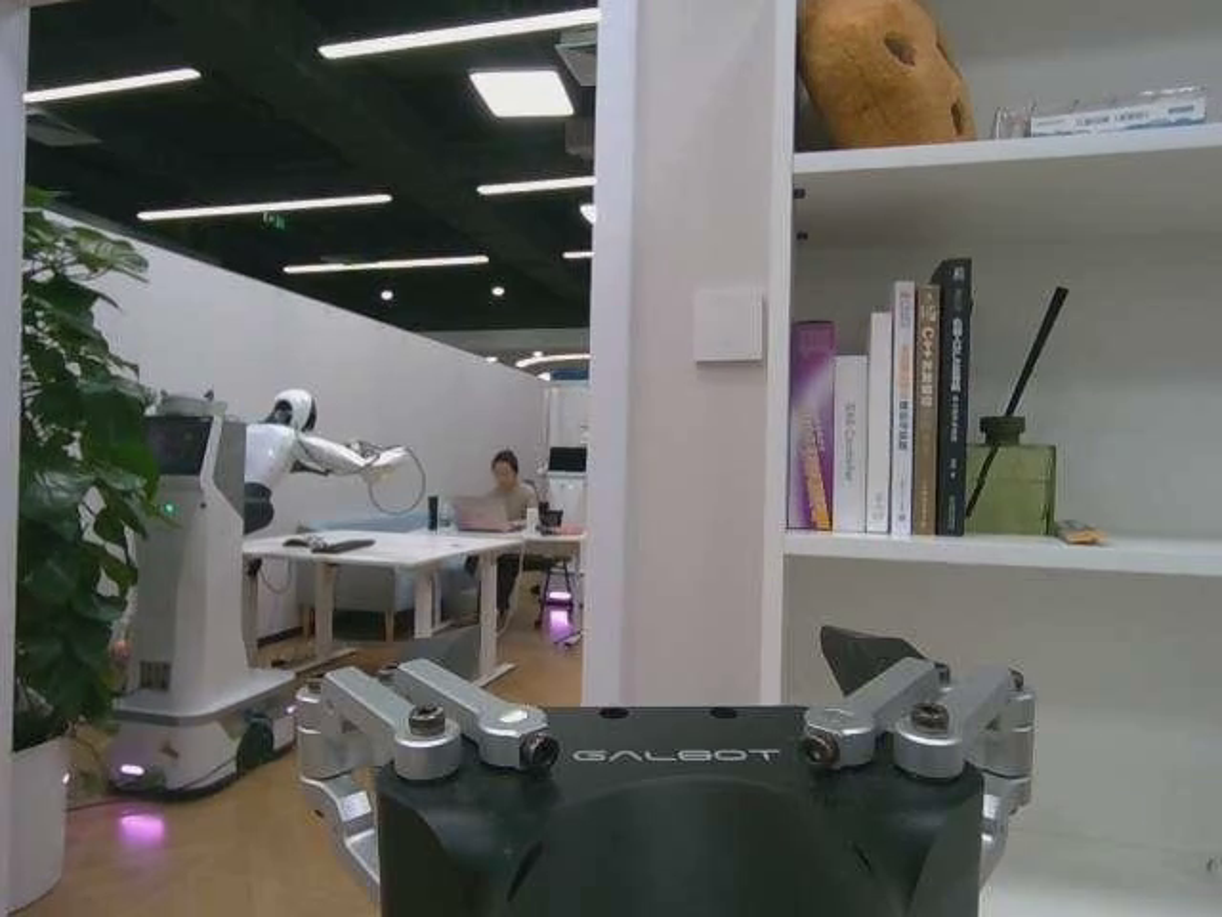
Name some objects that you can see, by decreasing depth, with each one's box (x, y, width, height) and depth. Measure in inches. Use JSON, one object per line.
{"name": "laptop", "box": [453, 497, 61, 36], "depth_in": 177.7}
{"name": "white robot", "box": [107, 390, 302, 405], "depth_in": 94.3}
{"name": "white plant pot", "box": [8, 737, 61, 174], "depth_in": 73.7}
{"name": "green leafy plant", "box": [13, 189, 145, 562], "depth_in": 70.6}
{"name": "white wall switch", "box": [693, 288, 71, 75], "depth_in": 36.6}
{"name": "green glass bottle", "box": [966, 416, 90, 119], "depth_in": 28.7}
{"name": "book", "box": [789, 321, 47, 210], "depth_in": 28.6}
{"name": "book", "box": [832, 355, 37, 178], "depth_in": 28.2}
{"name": "book", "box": [867, 311, 27, 222], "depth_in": 27.7}
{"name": "book", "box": [890, 281, 26, 256], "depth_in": 27.5}
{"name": "book", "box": [913, 285, 28, 250], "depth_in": 27.3}
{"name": "book", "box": [932, 258, 42, 277], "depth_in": 27.0}
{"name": "clear plastic box", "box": [993, 86, 216, 53], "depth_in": 26.4}
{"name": "brown wooden mask", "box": [800, 0, 176, 147], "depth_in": 25.6}

